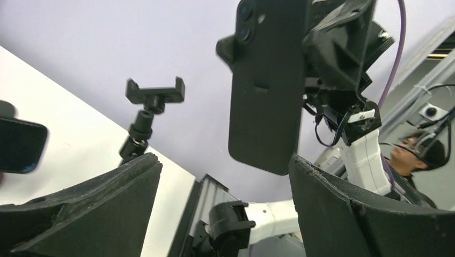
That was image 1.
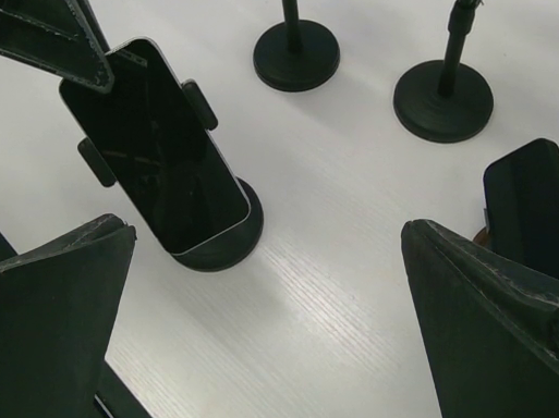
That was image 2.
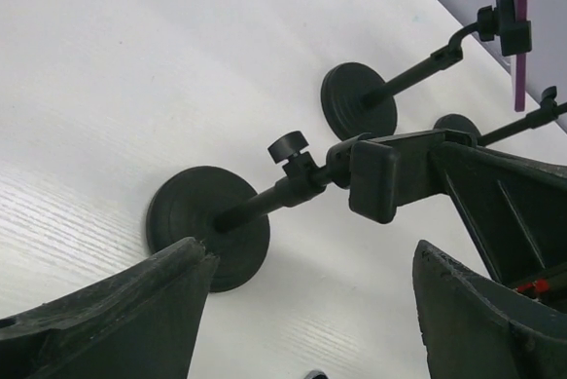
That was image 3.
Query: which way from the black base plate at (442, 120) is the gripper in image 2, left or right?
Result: Left.
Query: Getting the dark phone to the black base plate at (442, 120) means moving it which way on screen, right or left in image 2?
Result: Left.
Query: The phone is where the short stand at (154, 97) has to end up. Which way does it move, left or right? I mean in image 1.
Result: Left.
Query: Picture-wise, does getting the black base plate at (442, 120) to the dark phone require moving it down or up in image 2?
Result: Down.
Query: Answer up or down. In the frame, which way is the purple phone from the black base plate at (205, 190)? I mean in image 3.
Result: Up.
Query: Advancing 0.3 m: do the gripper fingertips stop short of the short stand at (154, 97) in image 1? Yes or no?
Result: No.
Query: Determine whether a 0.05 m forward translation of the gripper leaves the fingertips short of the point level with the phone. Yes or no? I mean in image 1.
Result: Yes.
